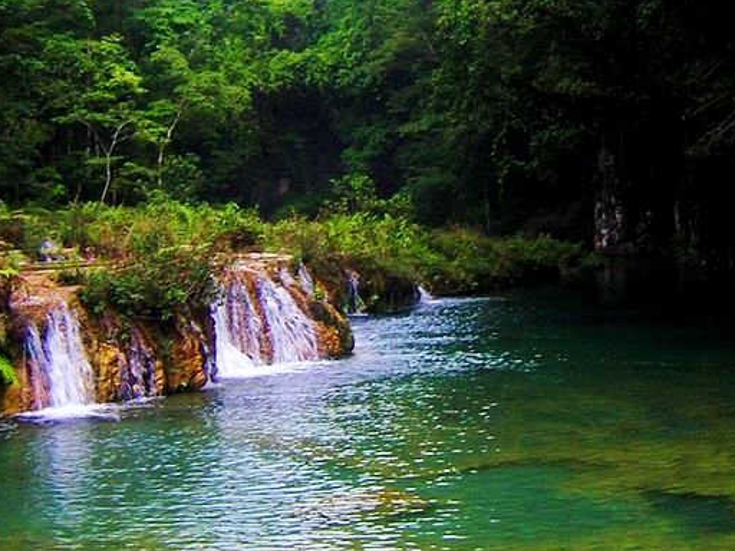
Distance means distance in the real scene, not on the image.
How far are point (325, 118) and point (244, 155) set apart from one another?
9.18 m

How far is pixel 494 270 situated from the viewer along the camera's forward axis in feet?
112

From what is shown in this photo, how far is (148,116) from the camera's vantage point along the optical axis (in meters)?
42.5

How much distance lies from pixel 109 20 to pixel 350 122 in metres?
17.2

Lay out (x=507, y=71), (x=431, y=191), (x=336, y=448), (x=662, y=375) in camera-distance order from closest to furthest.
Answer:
(x=336, y=448), (x=662, y=375), (x=507, y=71), (x=431, y=191)

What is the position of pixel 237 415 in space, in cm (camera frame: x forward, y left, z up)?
(1269, 163, -176)

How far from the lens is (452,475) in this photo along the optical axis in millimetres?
9291

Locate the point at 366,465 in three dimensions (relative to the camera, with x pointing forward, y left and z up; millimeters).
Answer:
(9812, 7, -1851)

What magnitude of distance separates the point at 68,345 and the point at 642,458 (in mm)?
7995

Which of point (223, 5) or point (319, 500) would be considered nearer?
point (319, 500)

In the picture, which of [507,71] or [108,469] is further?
[507,71]

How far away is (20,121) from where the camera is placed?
118 ft

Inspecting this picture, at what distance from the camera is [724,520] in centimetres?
751

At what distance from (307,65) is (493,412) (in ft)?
162

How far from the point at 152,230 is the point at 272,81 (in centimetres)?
4279

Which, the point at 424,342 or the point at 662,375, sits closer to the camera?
the point at 662,375

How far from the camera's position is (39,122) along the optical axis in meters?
38.1

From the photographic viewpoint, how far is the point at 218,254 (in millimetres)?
18073

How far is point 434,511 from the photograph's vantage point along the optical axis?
26.7ft

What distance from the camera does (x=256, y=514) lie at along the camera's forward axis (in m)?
8.32

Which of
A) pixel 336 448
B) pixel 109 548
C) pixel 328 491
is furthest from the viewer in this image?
pixel 336 448

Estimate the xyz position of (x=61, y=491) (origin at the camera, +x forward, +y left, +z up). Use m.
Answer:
(9.22, 2.80, -1.97)

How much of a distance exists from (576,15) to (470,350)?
15561 mm
